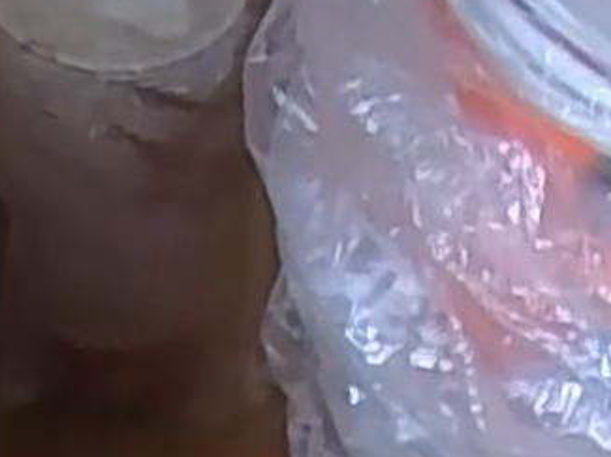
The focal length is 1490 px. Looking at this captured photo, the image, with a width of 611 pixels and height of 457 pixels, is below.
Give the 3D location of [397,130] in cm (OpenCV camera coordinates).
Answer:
(1.6, -1.7, 26.1)

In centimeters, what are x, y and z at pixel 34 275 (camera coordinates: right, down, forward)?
(-18.1, 3.1, 100.1)

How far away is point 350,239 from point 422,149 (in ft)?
0.13

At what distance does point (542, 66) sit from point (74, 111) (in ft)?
2.23

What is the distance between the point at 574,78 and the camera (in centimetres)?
23.4

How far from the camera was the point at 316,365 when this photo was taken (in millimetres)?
343

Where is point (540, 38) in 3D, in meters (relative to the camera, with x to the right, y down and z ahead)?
(0.038, -0.030, 0.236)

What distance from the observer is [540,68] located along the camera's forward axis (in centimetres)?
23.8

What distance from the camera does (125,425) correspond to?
1157mm

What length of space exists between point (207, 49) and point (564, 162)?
0.66 metres

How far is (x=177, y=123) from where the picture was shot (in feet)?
2.93

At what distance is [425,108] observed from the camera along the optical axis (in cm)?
25.6

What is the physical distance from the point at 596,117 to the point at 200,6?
2.218 ft

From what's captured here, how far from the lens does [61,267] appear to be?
98.9cm

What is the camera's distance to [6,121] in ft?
3.04

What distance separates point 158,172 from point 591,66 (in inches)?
27.36

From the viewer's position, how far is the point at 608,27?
22.2cm
